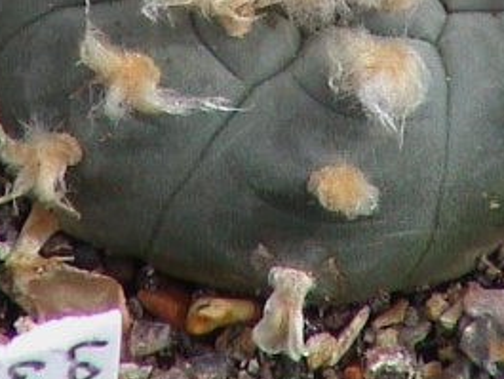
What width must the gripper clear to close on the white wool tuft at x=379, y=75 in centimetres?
1.2 cm.
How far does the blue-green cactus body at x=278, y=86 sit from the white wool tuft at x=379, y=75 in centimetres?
1.5 cm.
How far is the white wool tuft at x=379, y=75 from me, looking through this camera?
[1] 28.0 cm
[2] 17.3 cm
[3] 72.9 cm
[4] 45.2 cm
[1] 28.0 cm
